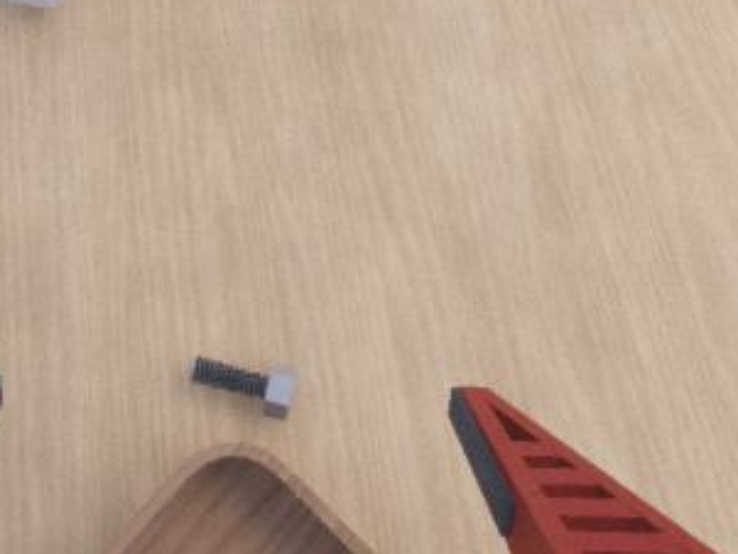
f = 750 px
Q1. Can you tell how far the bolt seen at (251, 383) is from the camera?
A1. about 8.1 in

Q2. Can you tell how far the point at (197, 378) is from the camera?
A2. about 8.0 in

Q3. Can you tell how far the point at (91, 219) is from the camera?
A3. about 8.6 in

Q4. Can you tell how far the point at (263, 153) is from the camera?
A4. about 9.1 in

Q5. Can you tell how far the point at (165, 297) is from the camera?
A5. about 8.5 in

